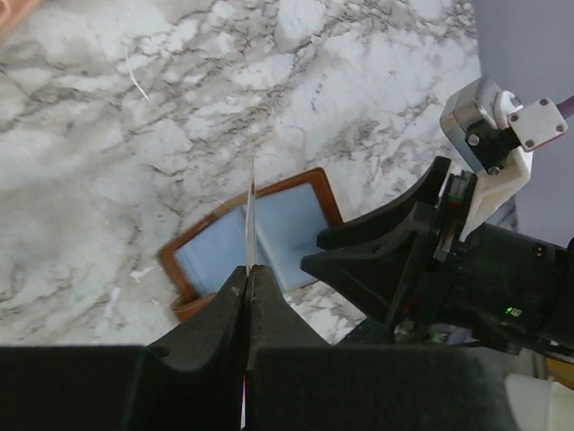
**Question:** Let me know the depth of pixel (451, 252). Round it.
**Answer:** about 23 cm

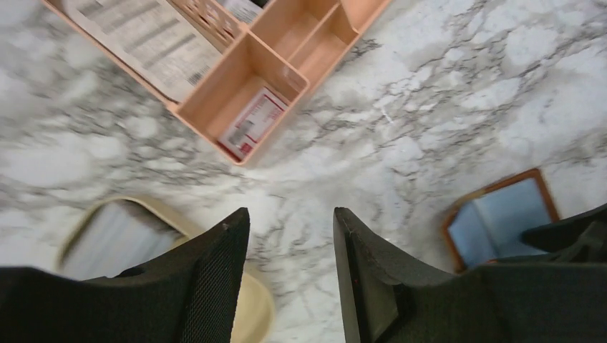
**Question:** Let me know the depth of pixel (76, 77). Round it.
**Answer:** about 30 cm

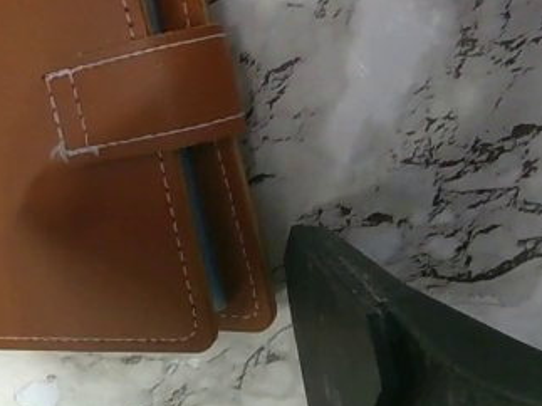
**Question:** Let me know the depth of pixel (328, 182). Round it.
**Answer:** about 15 cm

